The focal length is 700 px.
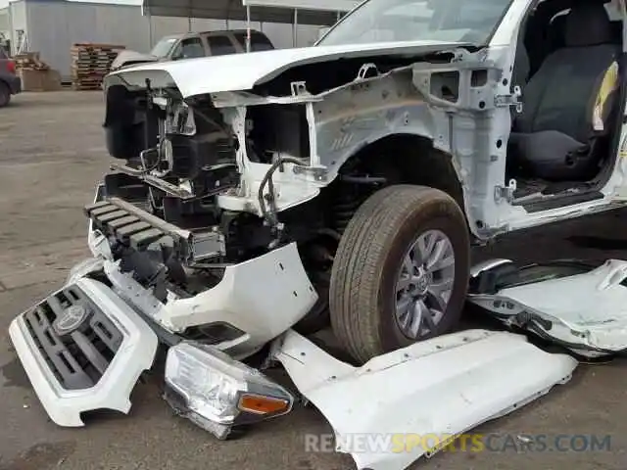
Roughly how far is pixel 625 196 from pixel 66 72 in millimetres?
29733

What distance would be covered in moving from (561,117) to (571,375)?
207cm

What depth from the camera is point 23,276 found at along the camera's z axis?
5.07m

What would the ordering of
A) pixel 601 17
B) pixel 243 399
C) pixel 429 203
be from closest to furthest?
pixel 243 399, pixel 429 203, pixel 601 17

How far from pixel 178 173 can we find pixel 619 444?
2239 millimetres

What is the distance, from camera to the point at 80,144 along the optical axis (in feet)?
40.9

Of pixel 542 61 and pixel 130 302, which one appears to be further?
pixel 542 61

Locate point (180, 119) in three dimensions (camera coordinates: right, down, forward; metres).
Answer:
(-0.65, -0.56, 3.40)

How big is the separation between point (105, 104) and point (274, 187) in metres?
1.56

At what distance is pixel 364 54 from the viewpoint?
10.1ft

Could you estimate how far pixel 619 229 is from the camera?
19.1ft

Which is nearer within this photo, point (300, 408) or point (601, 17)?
point (300, 408)

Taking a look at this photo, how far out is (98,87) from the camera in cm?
2719

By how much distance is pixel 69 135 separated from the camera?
13703mm

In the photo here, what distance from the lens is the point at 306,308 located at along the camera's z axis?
3.17 meters

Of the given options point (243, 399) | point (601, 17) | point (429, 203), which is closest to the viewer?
point (243, 399)

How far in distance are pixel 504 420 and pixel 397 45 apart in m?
1.77

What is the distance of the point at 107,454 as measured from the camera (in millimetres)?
2791

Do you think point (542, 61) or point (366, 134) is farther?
point (542, 61)

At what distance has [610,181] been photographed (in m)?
4.57

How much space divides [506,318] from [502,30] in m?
1.54

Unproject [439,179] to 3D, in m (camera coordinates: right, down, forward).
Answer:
(0.67, -0.30, 3.73)

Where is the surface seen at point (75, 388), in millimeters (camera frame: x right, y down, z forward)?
(-1037, 669, 3051)
